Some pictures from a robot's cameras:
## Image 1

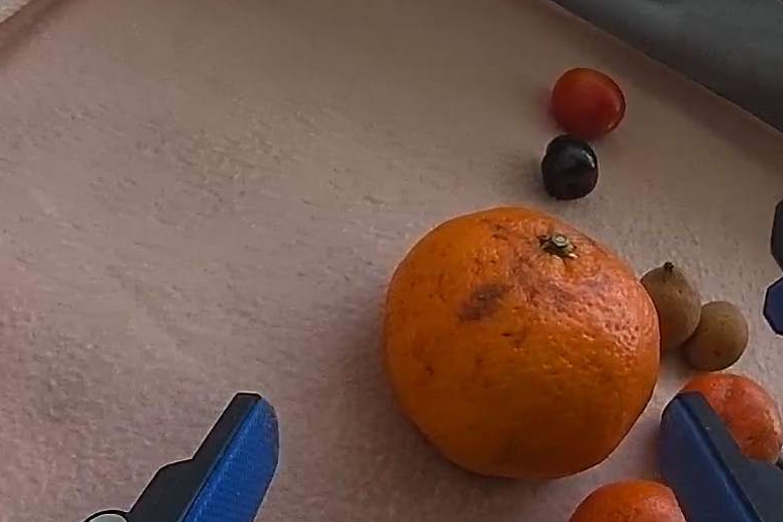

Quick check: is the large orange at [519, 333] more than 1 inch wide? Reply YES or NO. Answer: YES
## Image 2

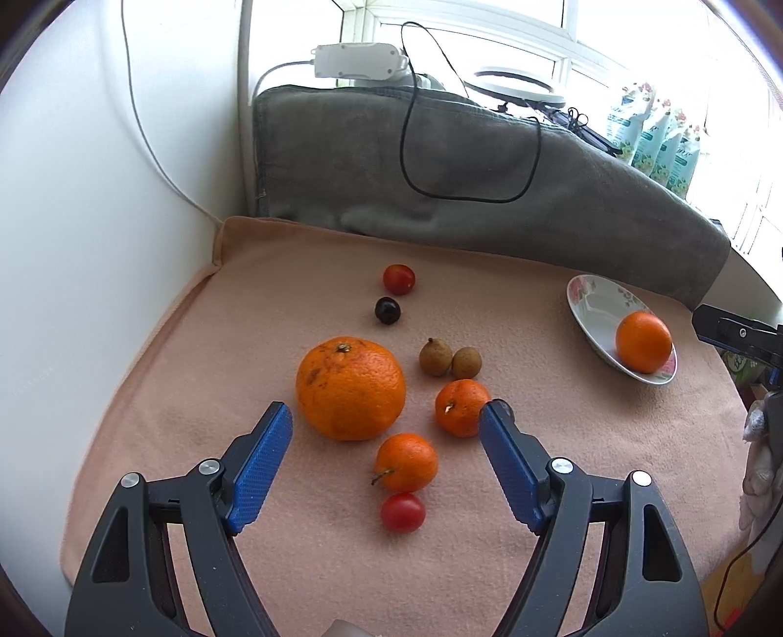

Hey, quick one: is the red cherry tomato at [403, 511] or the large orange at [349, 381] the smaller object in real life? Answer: red cherry tomato
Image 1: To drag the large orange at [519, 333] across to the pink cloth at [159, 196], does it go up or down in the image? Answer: up
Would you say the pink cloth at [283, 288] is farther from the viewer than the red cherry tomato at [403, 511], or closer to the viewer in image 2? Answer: farther
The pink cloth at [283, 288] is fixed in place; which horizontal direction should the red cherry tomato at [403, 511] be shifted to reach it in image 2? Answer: left
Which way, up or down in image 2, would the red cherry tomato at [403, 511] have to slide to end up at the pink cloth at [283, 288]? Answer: up
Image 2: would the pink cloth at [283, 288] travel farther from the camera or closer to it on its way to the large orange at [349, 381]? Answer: closer
